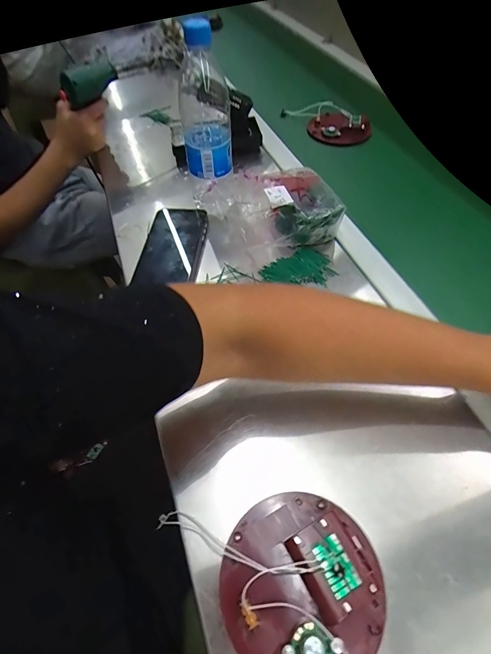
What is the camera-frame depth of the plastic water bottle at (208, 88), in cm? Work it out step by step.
Edge pixels: (196, 16), (210, 179)
Physical size across the view ≈ 21.4 cm
Size in the image = √((210 − 196)² + (179 − 16)²) = 164 px
Focal length ≈ 340 px
Distance = focal length × physical size ÷ size in the image = 340 × 21.4 ÷ 164 = 44.4 cm
